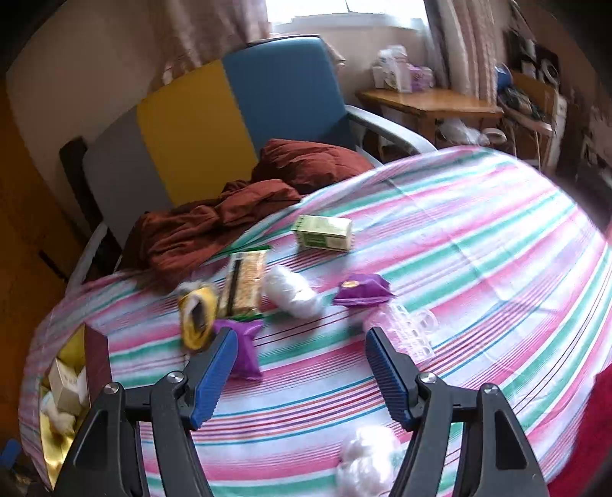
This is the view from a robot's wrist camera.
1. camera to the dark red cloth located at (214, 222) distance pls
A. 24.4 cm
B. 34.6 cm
B
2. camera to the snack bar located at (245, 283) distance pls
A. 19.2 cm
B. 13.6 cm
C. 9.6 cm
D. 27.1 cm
D
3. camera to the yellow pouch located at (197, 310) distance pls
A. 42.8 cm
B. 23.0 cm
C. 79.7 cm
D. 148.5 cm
B
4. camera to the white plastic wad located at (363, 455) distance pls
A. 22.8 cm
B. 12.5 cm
B
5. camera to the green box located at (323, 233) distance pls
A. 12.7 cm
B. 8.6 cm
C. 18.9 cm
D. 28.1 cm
D
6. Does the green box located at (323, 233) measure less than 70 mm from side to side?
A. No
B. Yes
B
